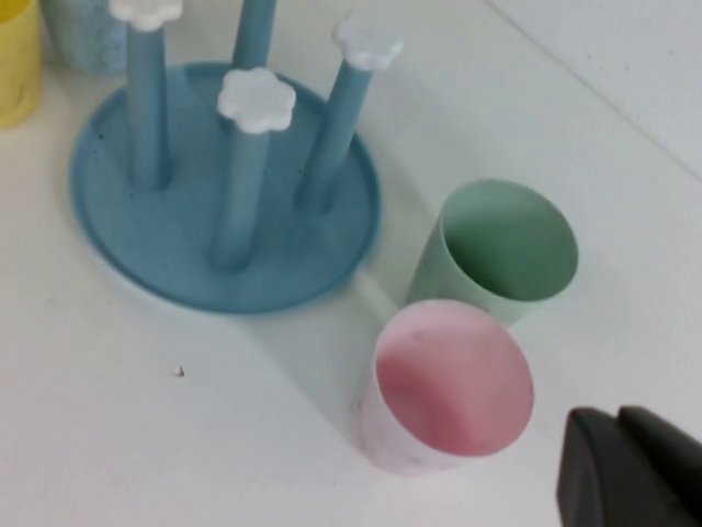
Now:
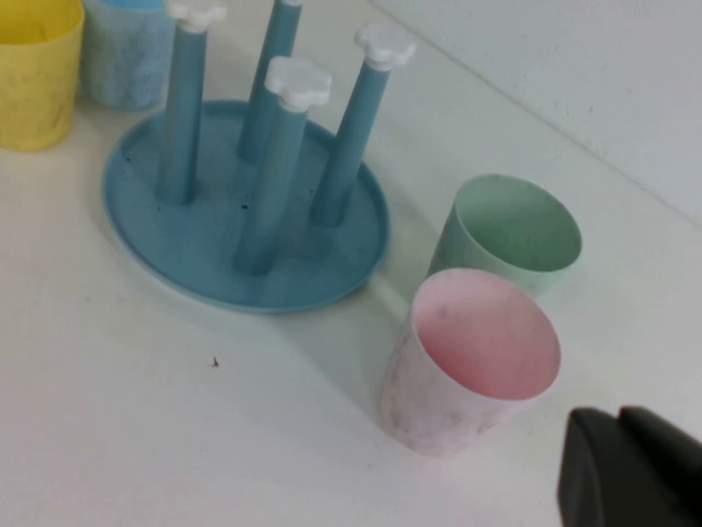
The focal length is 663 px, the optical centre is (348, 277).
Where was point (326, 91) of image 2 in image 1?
[287, 114]
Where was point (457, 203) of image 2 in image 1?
[444, 214]
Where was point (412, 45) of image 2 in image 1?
[399, 44]
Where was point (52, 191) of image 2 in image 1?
[18, 176]
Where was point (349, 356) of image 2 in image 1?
[323, 364]
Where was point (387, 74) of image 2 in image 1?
[370, 73]
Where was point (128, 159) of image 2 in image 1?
[101, 136]
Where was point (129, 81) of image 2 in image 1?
[102, 47]
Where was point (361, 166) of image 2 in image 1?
[353, 143]
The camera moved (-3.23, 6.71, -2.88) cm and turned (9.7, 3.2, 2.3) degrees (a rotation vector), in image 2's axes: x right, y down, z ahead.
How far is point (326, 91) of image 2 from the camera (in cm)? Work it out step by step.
Same point in image 1: (287, 114)
Lens distortion: small
Corrected for the turn = (287, 114) rotated by (-9.7, -3.2, -2.3) degrees = (247, 232)
Parallax in y = 232 − 91 = 141 px
Pixels from centre = 232 − 277 = -45 px
Depth = (focal length × move down − pixels from centre × move ahead) / parallax = (663 × 6.71 − (-45) × (-2.88)) / 141 = (4448.73 − 129.6) / 141 = 4319.13 / 141 = 30.6 cm
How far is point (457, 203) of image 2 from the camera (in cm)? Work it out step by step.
Same point in image 1: (444, 214)
Lens distortion: small
Corrected for the turn = (444, 214) rotated by (-9.7, -3.2, -2.3) degrees = (406, 324)
Parallax in y = 324 − 203 = 121 px
Pixels from centre = 324 − 277 = 47 px
Depth = (focal length × move down − pixels from centre × move ahead) / parallax = (663 × 6.71 − 47 × (-2.88)) / 121 = (4448.73 − (-135.36)) / 121 = 4584.09 / 121 = 37.9 cm
